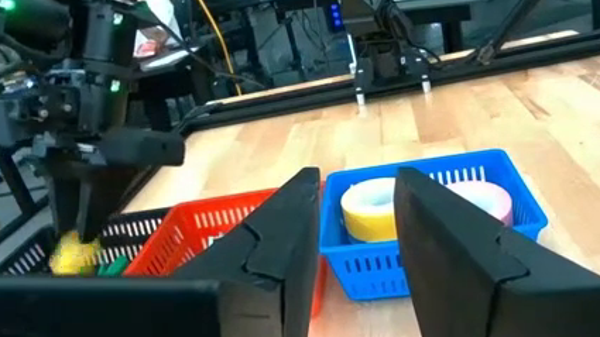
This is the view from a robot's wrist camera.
Query: How far left or right, up or down, and forward or back must the fingertips move to reach the yellow tape roll at (367, 200) (inches)? Roughly is fine.
Result: right: 1, down: 6, forward: 9
Query: tcp to the pink tape roll at (480, 192) along the approach axis, how far
I need it in inches. Roughly is fine. Number only.
Result: 8
Query: How far does the TCP still need to travel forward to reach the level of the blue basket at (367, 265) (inches)? Roughly is fine. Number only.
Result: 6
Query: how much do we shift the wrist sideways to center the fingers on the pink tape roll at (480, 192)
I need it in inches. Roughly is fine.
Result: right: 5
Query: side-to-side offset of the blue basket from fingertips
I need it in inches. Roughly is fine.
Result: right: 1
